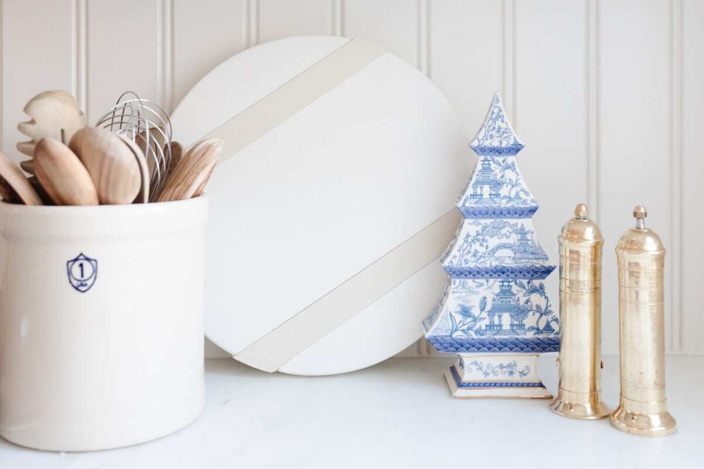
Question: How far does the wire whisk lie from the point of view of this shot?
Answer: 38.2 in.

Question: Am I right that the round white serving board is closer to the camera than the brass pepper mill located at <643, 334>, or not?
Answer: No.

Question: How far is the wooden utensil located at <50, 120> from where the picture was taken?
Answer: 34.4 in.

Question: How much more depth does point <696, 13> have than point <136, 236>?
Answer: 9.1 in.

